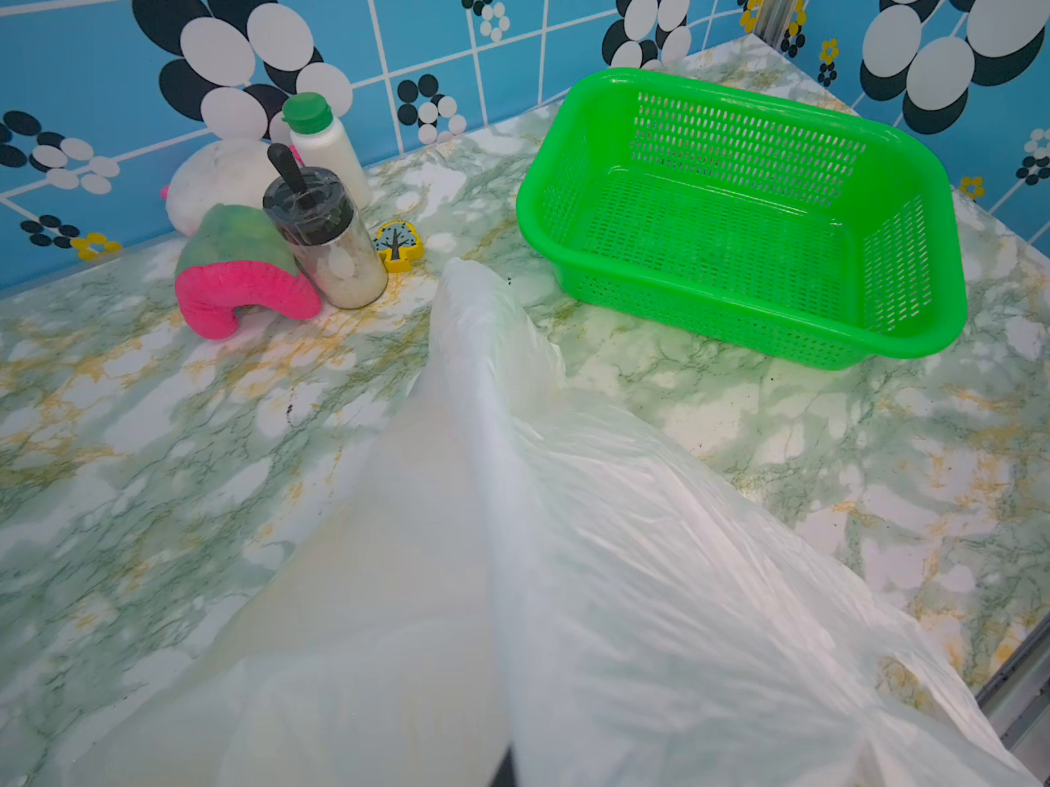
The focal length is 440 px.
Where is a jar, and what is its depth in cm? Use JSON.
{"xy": [314, 217], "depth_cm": 35.3}
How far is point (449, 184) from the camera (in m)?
0.532
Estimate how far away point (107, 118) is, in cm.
41.6
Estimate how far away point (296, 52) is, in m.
0.454
